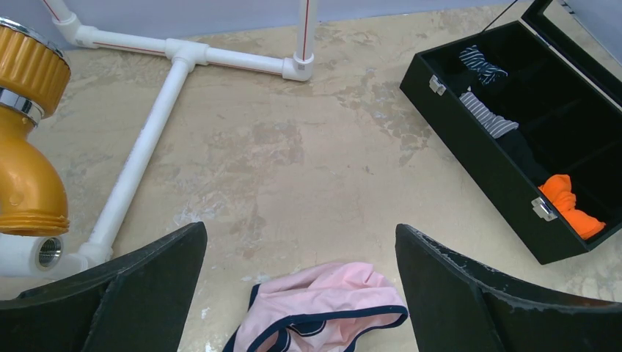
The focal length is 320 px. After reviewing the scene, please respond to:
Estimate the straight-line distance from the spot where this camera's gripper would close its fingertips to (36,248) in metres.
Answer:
0.217

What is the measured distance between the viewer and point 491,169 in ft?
1.475

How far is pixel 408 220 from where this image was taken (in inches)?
17.58

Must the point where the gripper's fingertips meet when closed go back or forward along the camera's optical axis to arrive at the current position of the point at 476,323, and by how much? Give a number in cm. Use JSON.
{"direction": "back", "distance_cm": 7.4}

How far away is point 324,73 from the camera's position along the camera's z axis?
55.9 centimetres

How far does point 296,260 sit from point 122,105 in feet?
1.174

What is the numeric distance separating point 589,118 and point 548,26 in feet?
0.575

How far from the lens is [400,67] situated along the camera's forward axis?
1.928 ft

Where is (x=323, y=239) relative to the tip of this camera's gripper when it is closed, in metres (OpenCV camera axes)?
(0.018, 0.058, 0.272)

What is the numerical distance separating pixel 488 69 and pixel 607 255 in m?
0.328

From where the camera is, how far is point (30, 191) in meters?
0.113

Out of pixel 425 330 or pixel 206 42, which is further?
pixel 206 42

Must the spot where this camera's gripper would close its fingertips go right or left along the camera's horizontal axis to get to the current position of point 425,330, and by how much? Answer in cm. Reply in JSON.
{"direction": "right", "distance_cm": 4.5}

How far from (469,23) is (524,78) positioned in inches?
8.91

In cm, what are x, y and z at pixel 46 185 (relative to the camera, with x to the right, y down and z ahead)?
(-10.1, 0.3, 11.7)

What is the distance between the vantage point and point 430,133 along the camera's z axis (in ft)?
1.713

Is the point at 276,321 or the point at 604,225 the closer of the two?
the point at 276,321

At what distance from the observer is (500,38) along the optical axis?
56.0 centimetres

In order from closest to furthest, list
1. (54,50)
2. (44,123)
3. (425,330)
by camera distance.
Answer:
(425,330), (54,50), (44,123)

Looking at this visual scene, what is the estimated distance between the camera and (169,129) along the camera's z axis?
1.547ft

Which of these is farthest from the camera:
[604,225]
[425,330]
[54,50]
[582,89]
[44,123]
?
[582,89]

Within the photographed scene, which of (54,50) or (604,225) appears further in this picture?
(604,225)

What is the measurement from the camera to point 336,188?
0.456 m

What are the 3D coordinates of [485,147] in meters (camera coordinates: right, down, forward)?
(0.240, -0.042, 0.444)

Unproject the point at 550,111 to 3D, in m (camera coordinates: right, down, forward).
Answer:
(0.373, -0.104, 0.496)

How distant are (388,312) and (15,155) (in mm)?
313

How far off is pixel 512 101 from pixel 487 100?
1.68 inches
